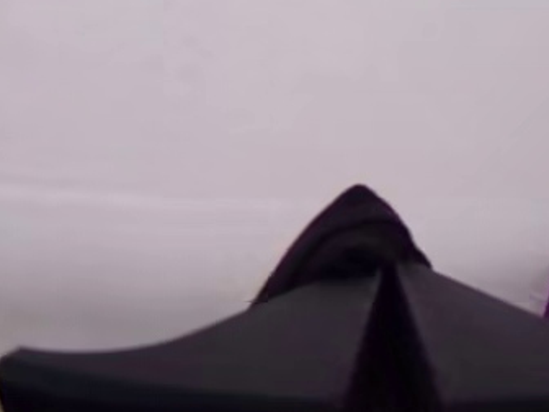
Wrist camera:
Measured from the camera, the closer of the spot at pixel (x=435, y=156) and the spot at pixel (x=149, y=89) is the spot at pixel (x=149, y=89).
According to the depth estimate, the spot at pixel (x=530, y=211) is 741mm from the camera.
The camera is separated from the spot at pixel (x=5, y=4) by 422mm.
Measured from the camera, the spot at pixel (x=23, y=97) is 469mm away.
